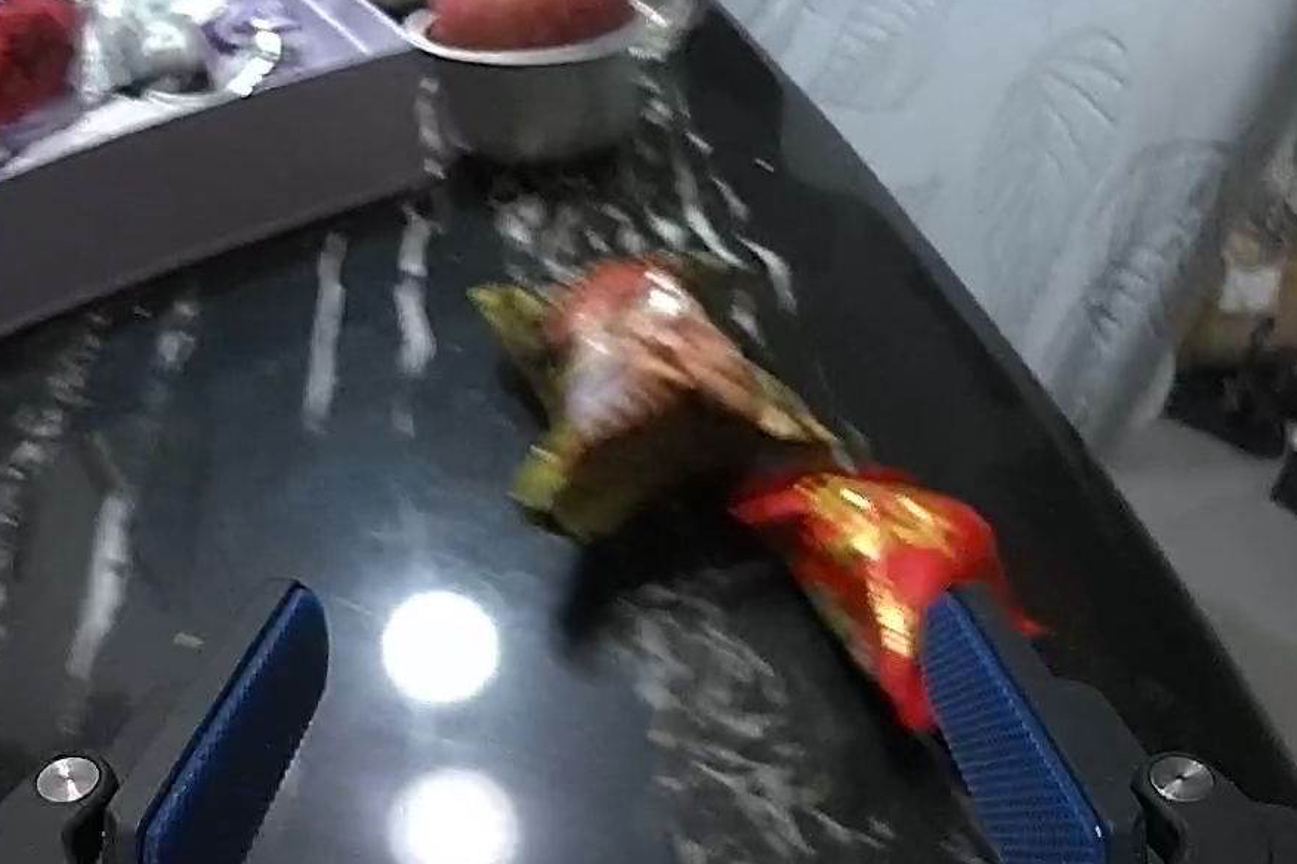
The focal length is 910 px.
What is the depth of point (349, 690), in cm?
18.1
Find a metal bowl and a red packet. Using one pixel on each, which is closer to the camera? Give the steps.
Metal bowl: at (524, 105), depth ≈ 32.5 cm
Red packet: at (868, 546), depth ≈ 17.5 cm
Depths: 17.5 < 32.5
Answer: red packet
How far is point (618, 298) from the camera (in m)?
0.204
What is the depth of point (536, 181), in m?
0.352
